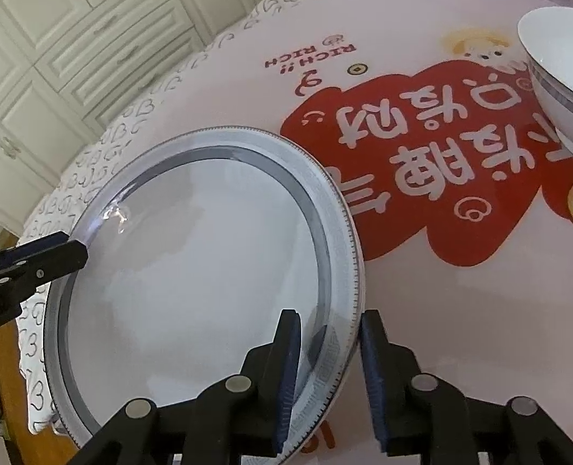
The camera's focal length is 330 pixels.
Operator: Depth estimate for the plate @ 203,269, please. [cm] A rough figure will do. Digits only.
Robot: 17
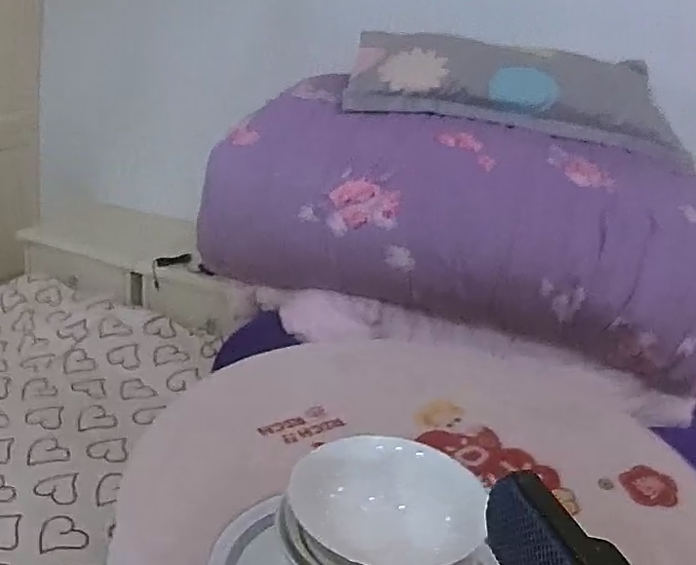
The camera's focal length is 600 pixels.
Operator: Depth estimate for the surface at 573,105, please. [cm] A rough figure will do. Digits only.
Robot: 115
